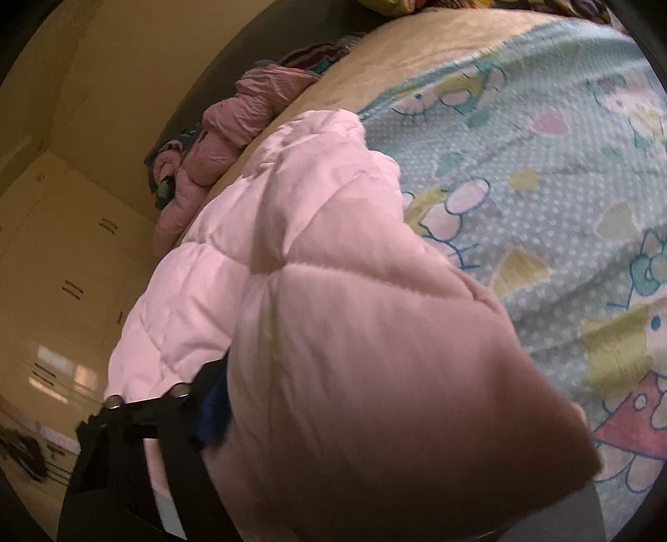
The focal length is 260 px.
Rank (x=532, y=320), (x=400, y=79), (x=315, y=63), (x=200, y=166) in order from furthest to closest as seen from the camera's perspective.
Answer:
(x=200, y=166) > (x=315, y=63) > (x=400, y=79) > (x=532, y=320)

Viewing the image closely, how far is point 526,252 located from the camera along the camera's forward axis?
0.081 m

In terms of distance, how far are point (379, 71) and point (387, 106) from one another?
27.3 cm

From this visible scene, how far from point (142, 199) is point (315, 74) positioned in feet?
7.379

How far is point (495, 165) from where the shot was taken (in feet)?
0.373

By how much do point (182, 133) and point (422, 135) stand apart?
1.693 metres

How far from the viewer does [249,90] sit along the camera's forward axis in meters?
0.821

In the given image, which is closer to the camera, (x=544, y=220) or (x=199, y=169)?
(x=544, y=220)

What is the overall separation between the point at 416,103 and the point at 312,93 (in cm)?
69.1

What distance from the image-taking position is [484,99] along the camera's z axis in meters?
0.134

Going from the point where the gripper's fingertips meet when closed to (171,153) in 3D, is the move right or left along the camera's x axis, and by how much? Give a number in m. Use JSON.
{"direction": "left", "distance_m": 0.960}

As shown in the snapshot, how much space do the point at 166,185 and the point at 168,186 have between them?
1.6cm

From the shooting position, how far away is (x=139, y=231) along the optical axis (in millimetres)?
2087

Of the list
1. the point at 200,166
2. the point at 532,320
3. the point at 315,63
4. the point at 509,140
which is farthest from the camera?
the point at 200,166

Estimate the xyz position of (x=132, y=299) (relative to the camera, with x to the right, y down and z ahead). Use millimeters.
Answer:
(-1816, 228, 1811)

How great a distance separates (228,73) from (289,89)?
868 mm

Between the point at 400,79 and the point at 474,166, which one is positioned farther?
the point at 400,79

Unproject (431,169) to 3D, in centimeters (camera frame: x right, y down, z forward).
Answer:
(6.4, -6.7, 14.7)

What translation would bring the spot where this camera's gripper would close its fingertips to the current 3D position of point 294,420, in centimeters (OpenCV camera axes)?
(-1.0, -0.2, -7.6)

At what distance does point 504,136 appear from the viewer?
4.54 inches

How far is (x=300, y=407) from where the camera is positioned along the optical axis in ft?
0.175

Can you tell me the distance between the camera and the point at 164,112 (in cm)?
140.6

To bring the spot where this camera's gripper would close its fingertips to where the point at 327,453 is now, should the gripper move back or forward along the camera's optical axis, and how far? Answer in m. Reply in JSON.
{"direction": "back", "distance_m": 0.083}

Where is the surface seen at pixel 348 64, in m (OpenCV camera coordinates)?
(0.053, -0.680, 0.624)

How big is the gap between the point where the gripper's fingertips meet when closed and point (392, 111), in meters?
0.197

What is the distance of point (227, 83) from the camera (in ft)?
4.086

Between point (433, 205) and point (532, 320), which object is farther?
point (433, 205)
